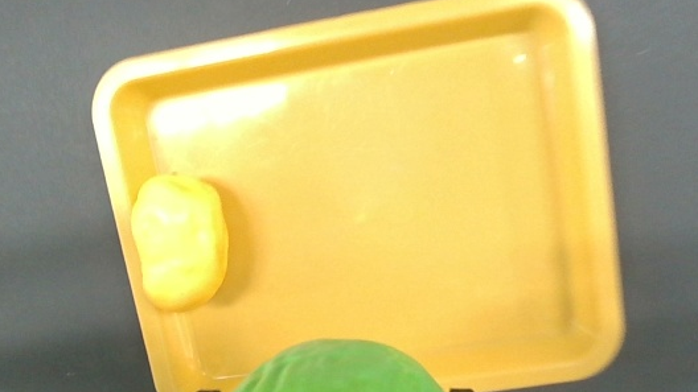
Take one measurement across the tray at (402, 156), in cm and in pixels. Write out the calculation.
True span ≈ 32.9 cm
Opposite edges: (124, 254), (606, 171)
Span in the image = √((606 − 124)² + (254 − 171)²) = 489 px
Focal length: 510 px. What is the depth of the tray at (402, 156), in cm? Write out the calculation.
Depth = focal length × true span ÷ span in the image = 510 × 32.9 ÷ 489 = 34.3 cm
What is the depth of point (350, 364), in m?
0.129
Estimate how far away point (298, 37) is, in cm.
33.2
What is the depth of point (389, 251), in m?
0.371
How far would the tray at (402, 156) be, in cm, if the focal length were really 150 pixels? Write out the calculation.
Depth = focal length × true span ÷ span in the image = 150 × 32.9 ÷ 489 = 10.1 cm
